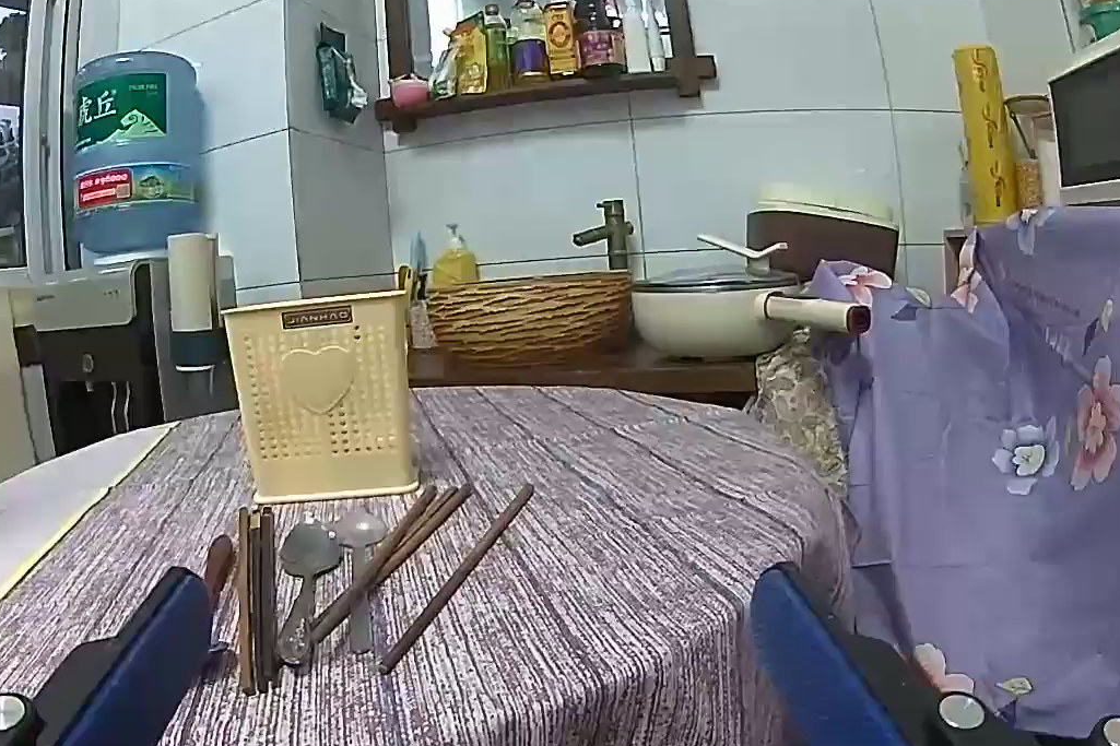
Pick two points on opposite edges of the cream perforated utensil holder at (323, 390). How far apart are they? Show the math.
True span ≈ 12.9 cm
Edge pixels: (240, 406), (408, 391)
Span in the image = √((408 - 240)² + (406 - 391)²) = 169 px
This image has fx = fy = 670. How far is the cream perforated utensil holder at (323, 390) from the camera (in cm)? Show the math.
Distance = focal length × true span / span in the image = 670 × 12.9 / 169 = 51.1 cm
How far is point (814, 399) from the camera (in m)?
0.881
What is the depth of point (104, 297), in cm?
100.4
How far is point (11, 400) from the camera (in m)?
1.049
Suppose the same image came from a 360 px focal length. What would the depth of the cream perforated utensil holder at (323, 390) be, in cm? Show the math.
Distance = focal length × true span / span in the image = 360 × 12.9 / 169 = 27.5 cm
